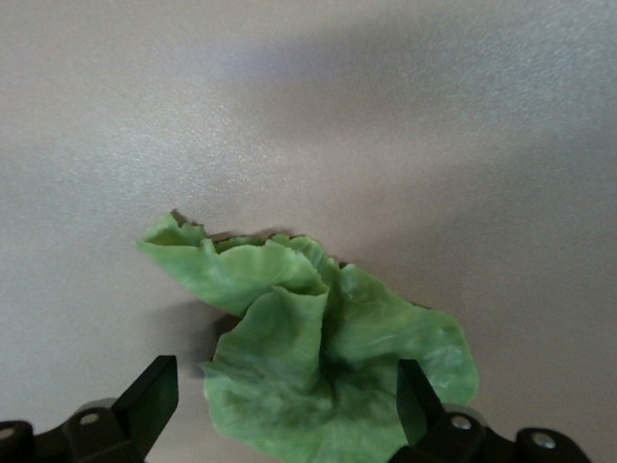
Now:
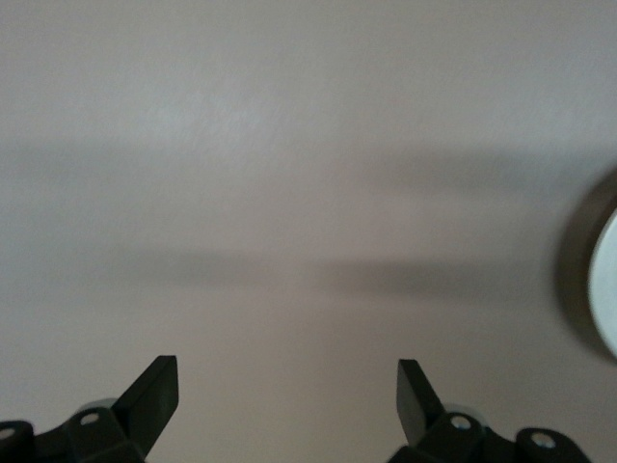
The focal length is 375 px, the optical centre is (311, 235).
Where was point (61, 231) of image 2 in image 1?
out of view
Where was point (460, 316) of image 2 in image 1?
out of view
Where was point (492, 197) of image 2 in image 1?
out of view
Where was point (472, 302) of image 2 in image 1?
out of view
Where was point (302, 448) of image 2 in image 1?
out of view
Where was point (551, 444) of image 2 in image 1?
on the gripper
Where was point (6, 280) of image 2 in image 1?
out of view
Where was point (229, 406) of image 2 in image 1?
out of view
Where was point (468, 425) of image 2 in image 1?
on the gripper
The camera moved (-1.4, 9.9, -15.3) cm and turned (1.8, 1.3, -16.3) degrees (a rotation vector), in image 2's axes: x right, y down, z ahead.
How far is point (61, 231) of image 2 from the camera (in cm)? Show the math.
In image 1: out of view, so can't triangulate
Depth ≈ 33.6 cm
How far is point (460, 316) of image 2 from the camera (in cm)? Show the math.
In image 1: out of view, so can't triangulate
Depth ≈ 32.1 cm
